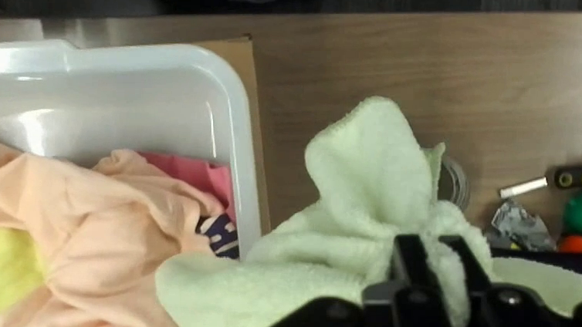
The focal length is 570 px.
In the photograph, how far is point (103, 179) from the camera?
0.365 metres

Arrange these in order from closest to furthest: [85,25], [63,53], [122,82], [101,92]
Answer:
[63,53] < [122,82] < [101,92] < [85,25]

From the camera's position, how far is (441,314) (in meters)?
0.118

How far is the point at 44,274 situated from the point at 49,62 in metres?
0.159

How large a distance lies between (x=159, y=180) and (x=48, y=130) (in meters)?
0.098

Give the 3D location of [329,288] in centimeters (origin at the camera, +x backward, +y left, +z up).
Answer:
(-14.2, -1.0, -3.2)

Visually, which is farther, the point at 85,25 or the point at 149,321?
the point at 85,25

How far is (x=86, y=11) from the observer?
1404mm

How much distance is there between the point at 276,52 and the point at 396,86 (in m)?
0.149

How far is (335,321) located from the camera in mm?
115

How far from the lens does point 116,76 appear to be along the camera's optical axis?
346mm

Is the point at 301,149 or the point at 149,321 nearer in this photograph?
the point at 149,321

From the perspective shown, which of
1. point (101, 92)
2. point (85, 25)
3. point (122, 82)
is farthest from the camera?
point (85, 25)

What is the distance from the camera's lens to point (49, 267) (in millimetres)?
393

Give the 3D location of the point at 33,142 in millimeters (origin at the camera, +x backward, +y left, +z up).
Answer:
(-425, 185, 15)

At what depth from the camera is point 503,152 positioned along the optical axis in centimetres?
69.5

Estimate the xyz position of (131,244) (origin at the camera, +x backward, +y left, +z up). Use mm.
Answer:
(-375, 103, -54)

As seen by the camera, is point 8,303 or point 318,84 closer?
point 8,303

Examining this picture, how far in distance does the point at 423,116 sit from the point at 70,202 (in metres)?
0.447

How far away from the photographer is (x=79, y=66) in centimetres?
32.7

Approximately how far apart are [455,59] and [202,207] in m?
0.414

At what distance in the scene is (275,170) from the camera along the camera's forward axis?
2.285ft

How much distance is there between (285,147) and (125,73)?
373mm
